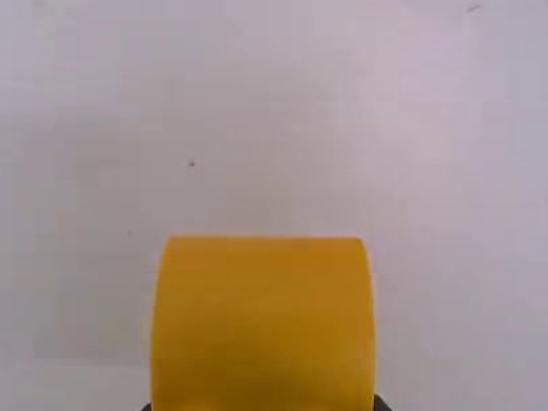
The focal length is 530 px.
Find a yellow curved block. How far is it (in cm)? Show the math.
Location: (264, 363)
Edge pixels: (152, 394), (373, 394)
Span in the image = 373 - 152 = 221 px
True span: about 3.2 cm
Depth = focal length * true span / span in the image = 530 * 3.2 / 221 = 7.7 cm
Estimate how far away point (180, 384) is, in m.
0.074
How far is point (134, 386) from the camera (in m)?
0.152
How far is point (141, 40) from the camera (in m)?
0.130
